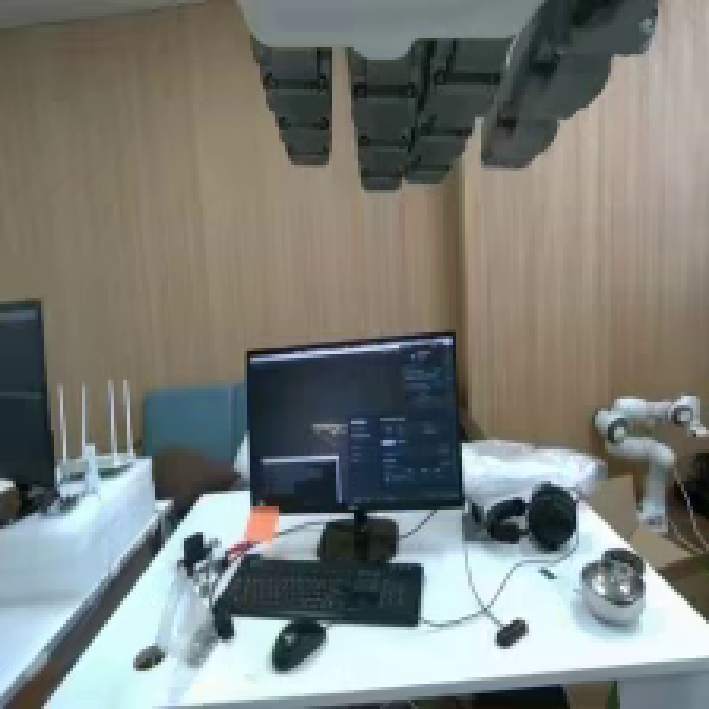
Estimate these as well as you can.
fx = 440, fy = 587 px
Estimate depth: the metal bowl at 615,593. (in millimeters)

812 millimeters

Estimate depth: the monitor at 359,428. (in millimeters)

1091 millimeters

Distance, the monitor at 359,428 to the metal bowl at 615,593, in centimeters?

59.3 centimeters

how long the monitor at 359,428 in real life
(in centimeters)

52.3 centimeters

